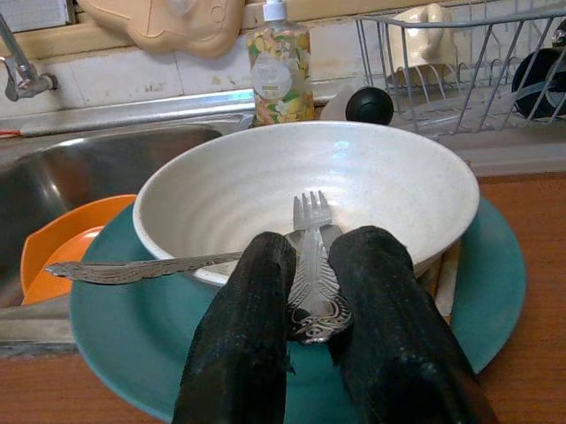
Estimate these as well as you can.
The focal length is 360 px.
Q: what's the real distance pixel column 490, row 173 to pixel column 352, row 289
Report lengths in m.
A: 0.276 m
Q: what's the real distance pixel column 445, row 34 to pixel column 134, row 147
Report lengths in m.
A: 0.460 m
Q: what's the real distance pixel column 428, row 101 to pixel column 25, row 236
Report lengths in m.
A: 0.593 m
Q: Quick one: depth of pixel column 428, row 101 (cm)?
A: 43.2 cm
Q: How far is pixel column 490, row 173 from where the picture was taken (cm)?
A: 29.4 cm
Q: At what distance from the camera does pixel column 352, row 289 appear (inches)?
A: 2.9 in
